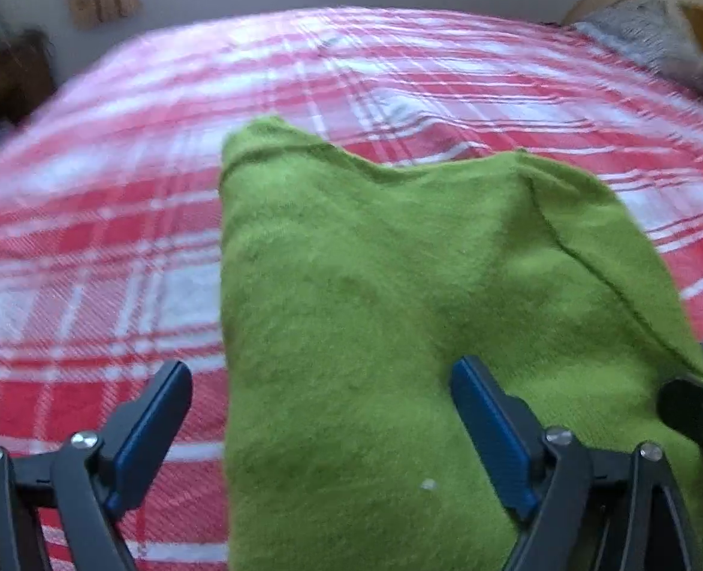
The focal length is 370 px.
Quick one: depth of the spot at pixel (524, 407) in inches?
3.3
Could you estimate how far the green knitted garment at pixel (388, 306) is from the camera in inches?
4.9
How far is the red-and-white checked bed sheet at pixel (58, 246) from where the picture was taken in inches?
7.4
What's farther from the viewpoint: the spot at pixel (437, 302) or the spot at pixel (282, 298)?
spot at pixel (437, 302)
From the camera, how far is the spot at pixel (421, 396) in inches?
4.1
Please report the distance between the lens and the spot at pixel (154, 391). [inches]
3.4
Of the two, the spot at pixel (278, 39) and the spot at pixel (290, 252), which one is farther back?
spot at pixel (278, 39)
